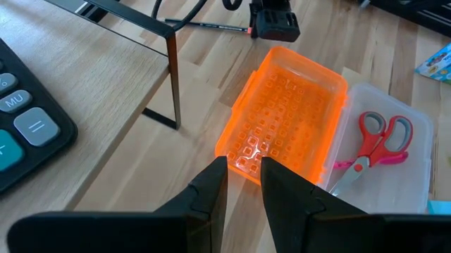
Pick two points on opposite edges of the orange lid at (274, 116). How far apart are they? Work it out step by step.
Actual size ≈ 14.3 cm
Opposite edges: (236, 100), (331, 142)
Size in the image = √((331 − 236)² + (142 − 100)²) = 104 px
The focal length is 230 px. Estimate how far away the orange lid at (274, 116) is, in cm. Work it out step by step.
Distance = focal length × actual size ÷ size in the image = 230 × 14.3 ÷ 104 = 31.6 cm
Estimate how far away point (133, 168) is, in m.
0.29
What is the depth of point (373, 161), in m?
0.32
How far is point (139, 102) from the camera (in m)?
0.17
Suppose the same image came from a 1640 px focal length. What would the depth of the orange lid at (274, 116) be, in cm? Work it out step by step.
Distance = focal length × actual size ÷ size in the image = 1640 × 14.3 ÷ 104 = 225.5 cm
